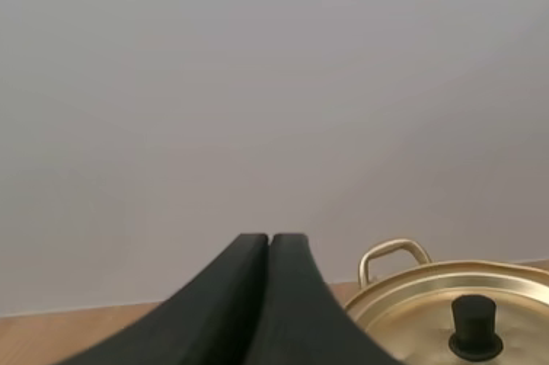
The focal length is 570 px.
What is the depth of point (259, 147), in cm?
47.9
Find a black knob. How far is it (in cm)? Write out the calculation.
Location: (475, 341)
Opposite edges: (476, 295), (476, 361)
Span in the image = 361 - 295 = 66 px
Physical span ~ 3.2 cm
Depth = focal length * physical span / span in the image = 570 * 3.2 / 66 = 27.6 cm
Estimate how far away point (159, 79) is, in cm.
46.2
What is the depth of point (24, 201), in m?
0.492
